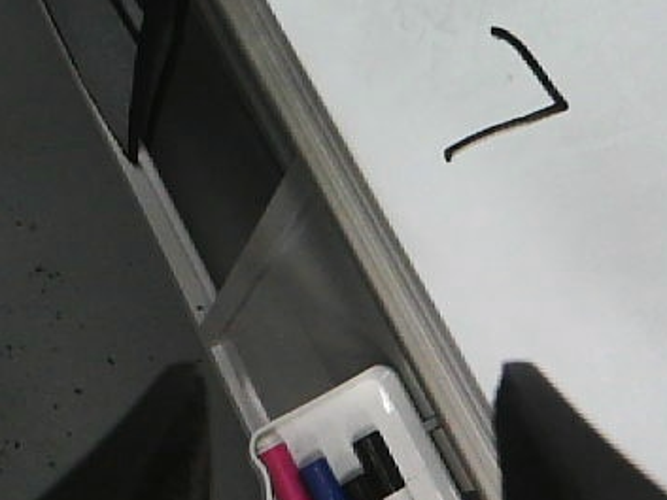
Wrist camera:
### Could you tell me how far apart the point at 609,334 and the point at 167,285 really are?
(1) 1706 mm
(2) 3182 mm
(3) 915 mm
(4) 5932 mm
3

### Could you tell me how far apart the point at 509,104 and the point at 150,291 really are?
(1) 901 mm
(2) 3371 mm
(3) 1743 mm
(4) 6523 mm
1

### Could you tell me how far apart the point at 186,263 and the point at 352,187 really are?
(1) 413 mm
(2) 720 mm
1

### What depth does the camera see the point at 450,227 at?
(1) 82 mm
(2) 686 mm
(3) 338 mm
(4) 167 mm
3

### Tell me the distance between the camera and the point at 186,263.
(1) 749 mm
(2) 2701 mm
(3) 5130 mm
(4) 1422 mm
1

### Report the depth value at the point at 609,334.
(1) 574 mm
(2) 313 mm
2

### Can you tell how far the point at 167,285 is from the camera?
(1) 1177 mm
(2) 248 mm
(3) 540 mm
1

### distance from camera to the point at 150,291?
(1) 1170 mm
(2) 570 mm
1

